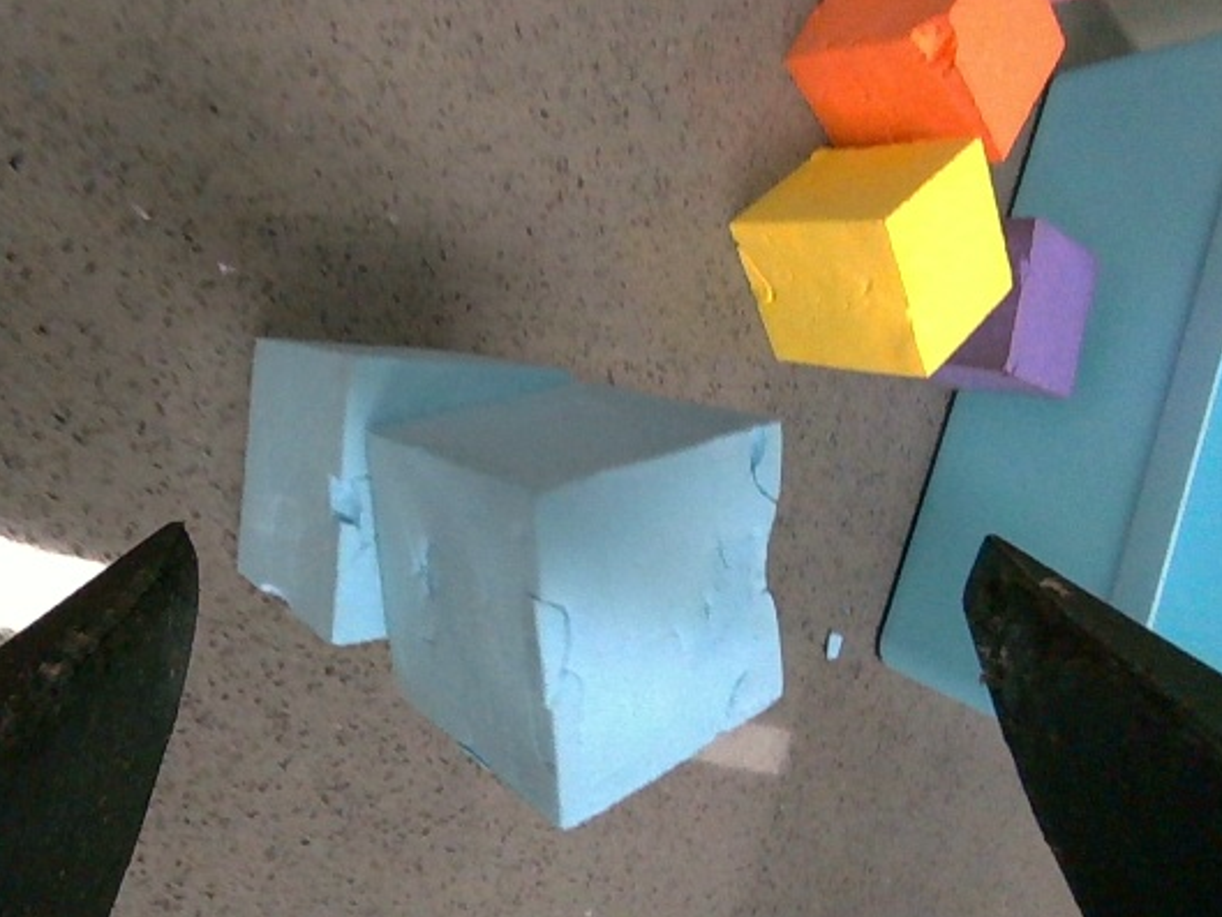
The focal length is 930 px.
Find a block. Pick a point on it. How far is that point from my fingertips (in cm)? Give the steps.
Where the fingertips would meet: pixel (587, 565), depth: about 10.2 cm
Block: pixel (934, 38), depth: about 29.7 cm
Ahead = object depth - fingertip depth = 29.7 - 10.2 = 19.5 cm
Right of the fingertips: about 13.3 cm
Down from the fingertips: about -13.5 cm
Distance = sqrt(ahead^2 + right^2 + down^2) = sqrt(19.5^2 + 13.3^2 + (-13.5)^2) = 27.2 cm
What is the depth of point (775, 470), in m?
0.173
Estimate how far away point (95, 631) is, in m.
0.079
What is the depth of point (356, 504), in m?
0.191
